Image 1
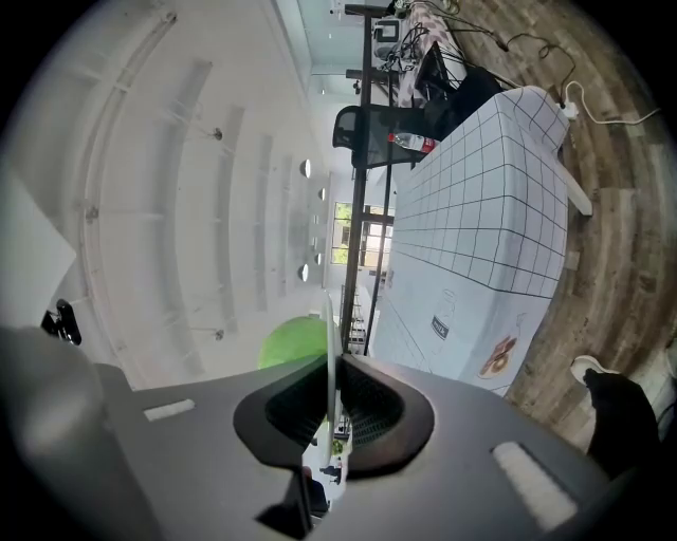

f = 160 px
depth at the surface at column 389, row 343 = 81.2 cm
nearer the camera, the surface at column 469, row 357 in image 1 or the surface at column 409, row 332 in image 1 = The surface at column 469, row 357 in image 1
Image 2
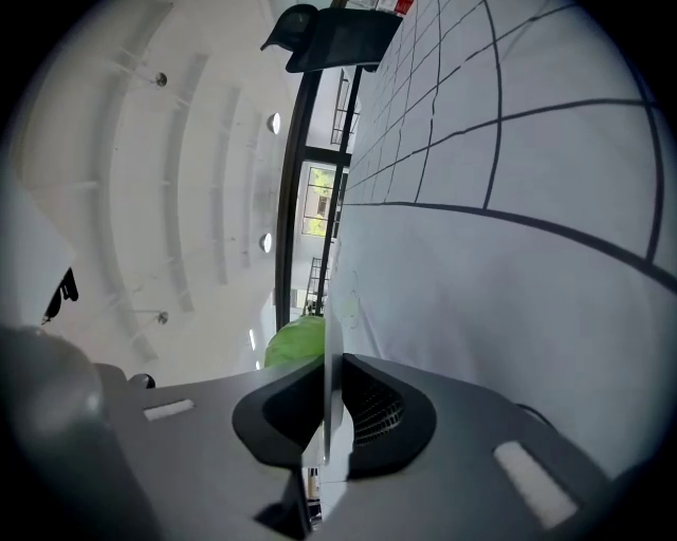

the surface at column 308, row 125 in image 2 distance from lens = 53.8 cm
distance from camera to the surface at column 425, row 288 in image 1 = 53.2 cm
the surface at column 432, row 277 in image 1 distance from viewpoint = 49.9 cm
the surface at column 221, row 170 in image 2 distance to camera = 288.4 cm
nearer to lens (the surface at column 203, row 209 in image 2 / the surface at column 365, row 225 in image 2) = The surface at column 365, row 225 in image 2
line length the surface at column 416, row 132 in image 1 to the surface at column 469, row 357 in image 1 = 83.3 cm
